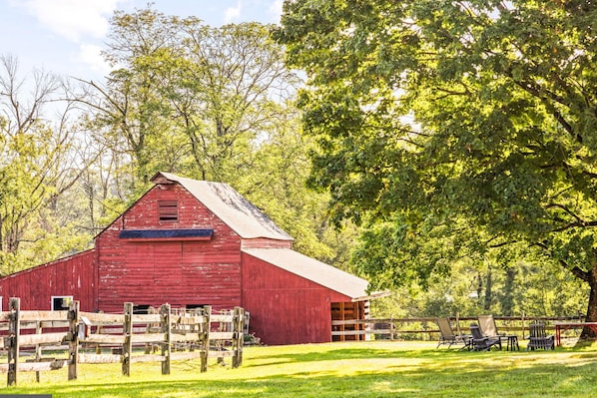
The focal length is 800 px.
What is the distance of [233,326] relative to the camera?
695 inches

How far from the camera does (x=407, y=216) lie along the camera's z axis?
17.9 metres

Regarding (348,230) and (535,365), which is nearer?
(535,365)

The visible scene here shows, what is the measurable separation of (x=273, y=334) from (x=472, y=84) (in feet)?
61.6

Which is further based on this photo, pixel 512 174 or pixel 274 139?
pixel 274 139

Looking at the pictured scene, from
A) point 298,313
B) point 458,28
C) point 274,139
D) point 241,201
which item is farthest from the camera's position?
point 274,139

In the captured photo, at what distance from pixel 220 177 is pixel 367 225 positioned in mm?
26269

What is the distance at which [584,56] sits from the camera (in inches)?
617

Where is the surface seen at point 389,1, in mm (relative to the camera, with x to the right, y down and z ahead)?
(1853, -4009, 16344)

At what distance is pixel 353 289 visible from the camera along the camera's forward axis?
34621 mm

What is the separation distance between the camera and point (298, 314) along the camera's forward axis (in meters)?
33.1

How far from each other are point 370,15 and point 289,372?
24.4ft

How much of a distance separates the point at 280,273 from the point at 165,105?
1577 cm

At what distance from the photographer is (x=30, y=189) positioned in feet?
145

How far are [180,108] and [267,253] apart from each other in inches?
534

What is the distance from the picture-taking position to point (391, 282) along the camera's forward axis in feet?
79.9

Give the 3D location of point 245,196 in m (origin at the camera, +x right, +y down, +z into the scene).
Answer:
(-3.04, -0.17, 45.83)

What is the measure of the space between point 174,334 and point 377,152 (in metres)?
5.75

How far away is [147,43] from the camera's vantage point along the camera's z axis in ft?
158

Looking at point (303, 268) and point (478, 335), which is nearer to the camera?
point (478, 335)

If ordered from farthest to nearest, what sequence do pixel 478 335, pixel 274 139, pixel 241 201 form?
1. pixel 274 139
2. pixel 241 201
3. pixel 478 335

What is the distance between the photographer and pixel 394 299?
2128 inches

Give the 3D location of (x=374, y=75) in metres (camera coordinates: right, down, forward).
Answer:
(1.52, -2.47, 16.07)
